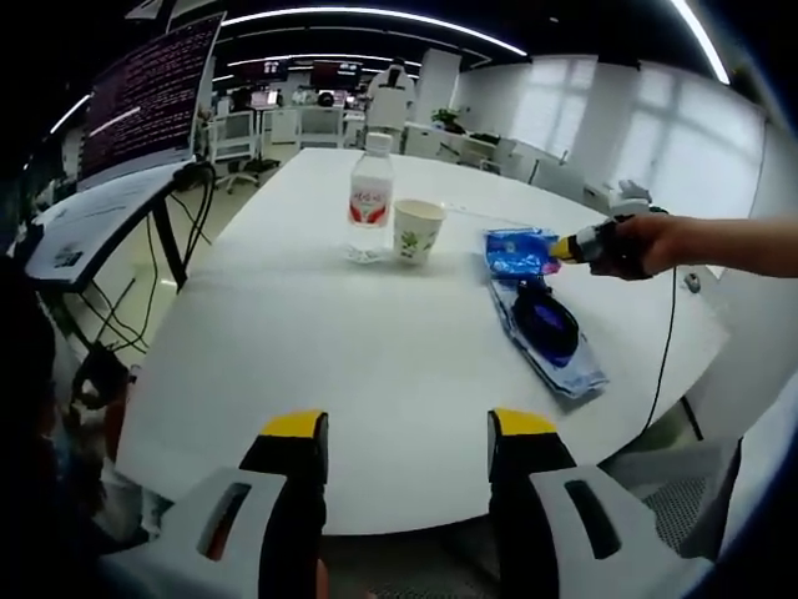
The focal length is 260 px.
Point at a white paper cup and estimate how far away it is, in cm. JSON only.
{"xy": [417, 219], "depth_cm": 33.2}
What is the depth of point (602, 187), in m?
2.14
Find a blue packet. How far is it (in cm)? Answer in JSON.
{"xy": [516, 252], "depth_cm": 38.8}
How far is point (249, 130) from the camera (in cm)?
188.1
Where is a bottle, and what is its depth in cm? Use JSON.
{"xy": [369, 196], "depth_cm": 30.2}
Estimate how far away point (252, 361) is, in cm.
22.1
